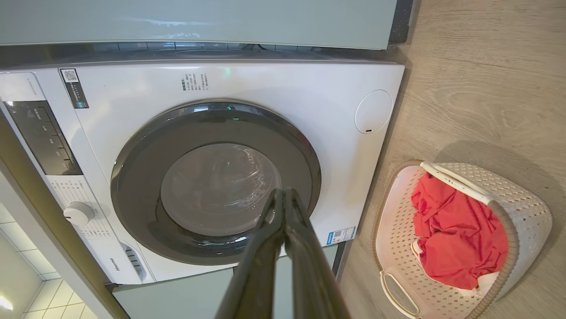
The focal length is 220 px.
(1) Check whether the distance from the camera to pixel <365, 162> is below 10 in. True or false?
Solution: false
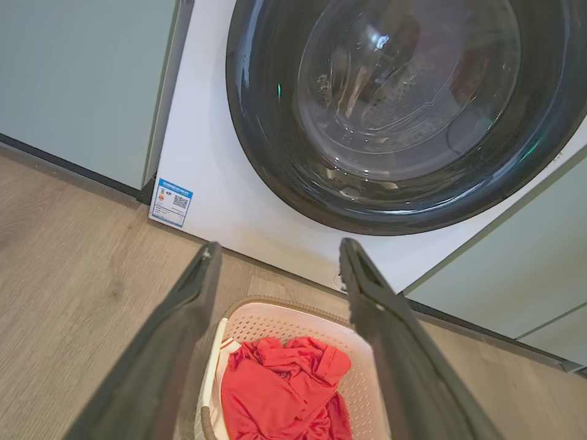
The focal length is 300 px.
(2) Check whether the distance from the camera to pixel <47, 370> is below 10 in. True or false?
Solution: false
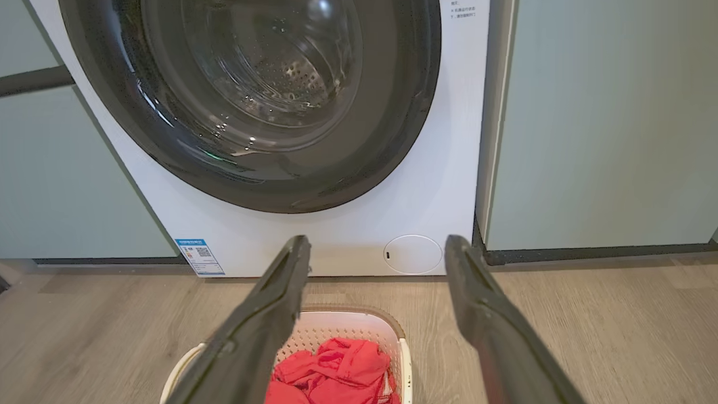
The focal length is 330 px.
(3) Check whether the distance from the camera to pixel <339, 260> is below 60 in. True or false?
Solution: true
